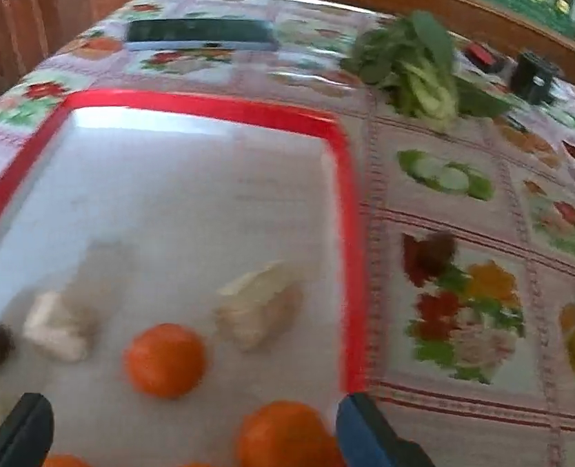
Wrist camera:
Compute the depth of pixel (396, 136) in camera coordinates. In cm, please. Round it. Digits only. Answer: 35
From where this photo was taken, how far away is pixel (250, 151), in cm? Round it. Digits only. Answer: 29
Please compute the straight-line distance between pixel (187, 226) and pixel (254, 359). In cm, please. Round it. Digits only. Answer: 9
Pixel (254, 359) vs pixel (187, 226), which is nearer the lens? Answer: pixel (254, 359)
